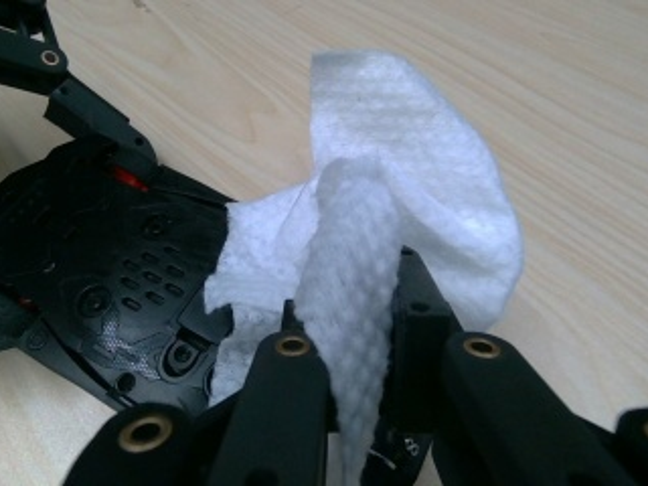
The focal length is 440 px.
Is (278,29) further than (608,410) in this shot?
Yes

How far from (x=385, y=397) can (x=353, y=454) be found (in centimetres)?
1.2

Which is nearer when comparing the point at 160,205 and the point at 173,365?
the point at 173,365

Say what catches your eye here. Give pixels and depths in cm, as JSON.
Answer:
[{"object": "crumpled white tissue", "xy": [416, 171], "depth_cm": 9.5}]

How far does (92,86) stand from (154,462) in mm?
235

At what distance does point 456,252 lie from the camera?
3.83 inches

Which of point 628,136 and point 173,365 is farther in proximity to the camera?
point 628,136

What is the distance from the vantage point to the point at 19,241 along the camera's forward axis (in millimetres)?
131

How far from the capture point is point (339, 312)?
0.077m

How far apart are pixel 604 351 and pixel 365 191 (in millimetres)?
116

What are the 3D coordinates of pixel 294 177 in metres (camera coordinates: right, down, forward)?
(-0.013, -0.029, 0.194)

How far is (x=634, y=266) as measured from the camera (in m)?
0.169

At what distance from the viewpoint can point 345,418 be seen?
7.0 centimetres

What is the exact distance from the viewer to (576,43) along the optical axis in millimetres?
256

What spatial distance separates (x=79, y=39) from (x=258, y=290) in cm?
24.3

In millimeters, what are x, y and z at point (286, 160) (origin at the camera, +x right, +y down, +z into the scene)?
(-17, -37, 199)

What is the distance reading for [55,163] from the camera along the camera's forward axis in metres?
0.145

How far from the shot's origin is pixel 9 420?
135 mm
